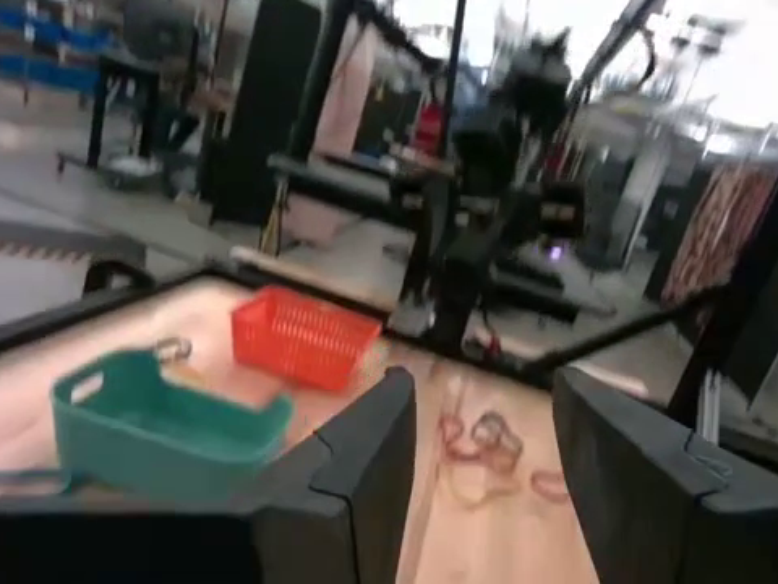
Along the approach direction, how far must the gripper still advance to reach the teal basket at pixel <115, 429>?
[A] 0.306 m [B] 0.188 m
[B]
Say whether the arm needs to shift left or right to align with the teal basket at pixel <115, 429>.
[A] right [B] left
[B]
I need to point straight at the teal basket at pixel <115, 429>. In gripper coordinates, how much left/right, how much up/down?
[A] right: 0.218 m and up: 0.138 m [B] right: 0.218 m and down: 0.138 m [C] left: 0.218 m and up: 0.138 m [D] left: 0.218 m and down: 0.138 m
[D]
